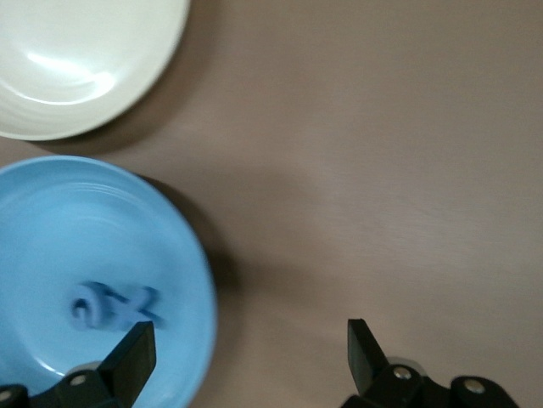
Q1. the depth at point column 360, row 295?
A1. The camera is 22.3 cm from point column 360, row 295.

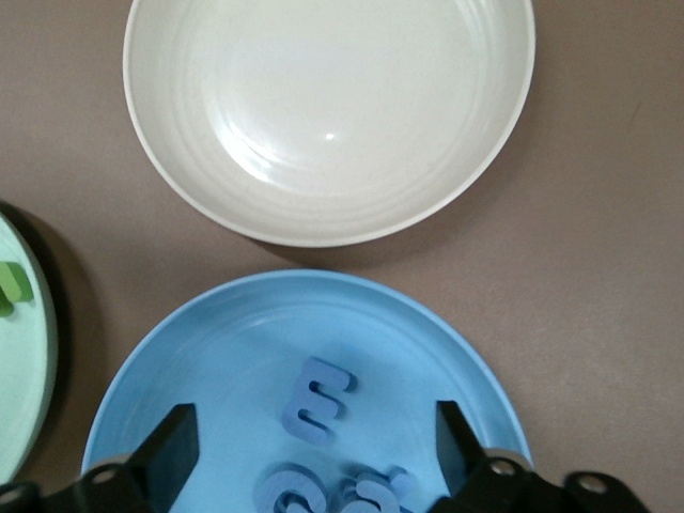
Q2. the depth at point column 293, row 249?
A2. The camera is 21.4 cm from point column 293, row 249.

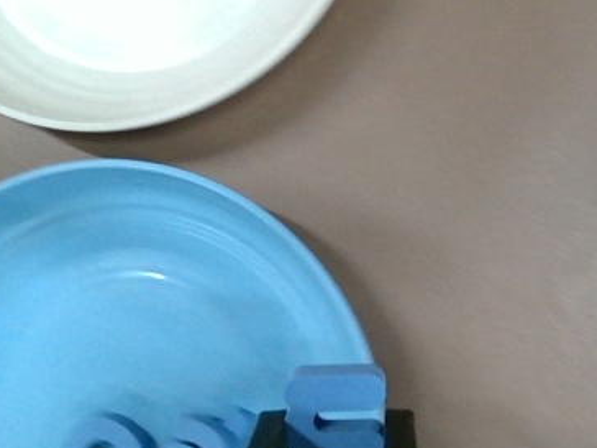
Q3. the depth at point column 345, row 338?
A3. The camera is 21.9 cm from point column 345, row 338.

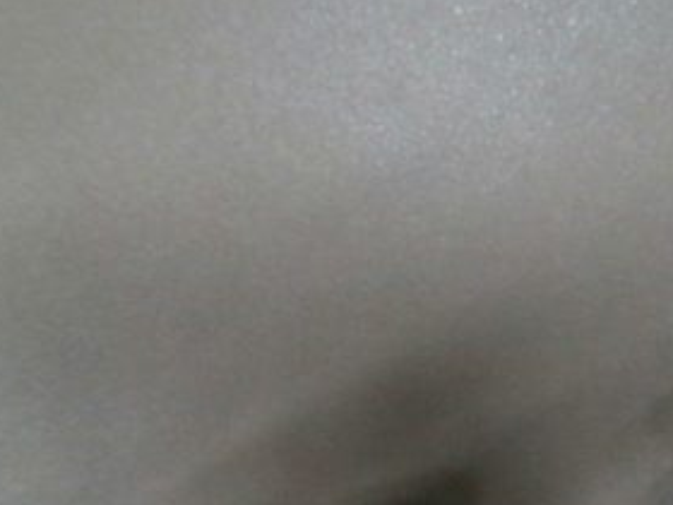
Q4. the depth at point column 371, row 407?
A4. The camera is 14.7 cm from point column 371, row 407.

